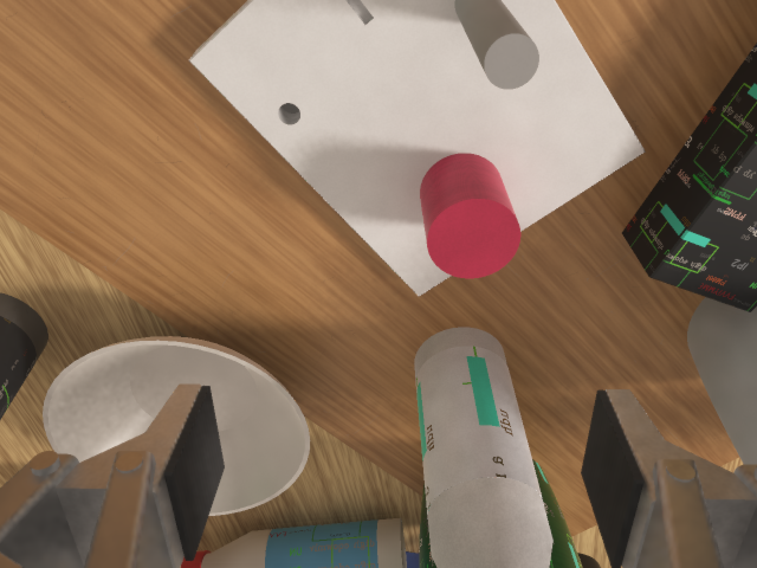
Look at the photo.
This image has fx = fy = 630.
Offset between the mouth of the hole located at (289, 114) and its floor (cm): 1.2 centimetres
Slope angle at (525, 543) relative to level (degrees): 70 degrees
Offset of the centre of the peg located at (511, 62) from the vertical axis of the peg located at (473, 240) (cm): 7.5 centimetres
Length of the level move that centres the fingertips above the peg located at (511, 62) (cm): 6.4 centimetres
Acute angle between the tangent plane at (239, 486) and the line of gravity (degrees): 38 degrees
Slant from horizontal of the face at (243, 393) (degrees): 0 degrees
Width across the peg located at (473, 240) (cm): 3.5 centimetres
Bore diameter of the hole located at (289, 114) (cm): 0.9 centimetres
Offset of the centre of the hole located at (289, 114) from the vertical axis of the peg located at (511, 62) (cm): 8.0 centimetres
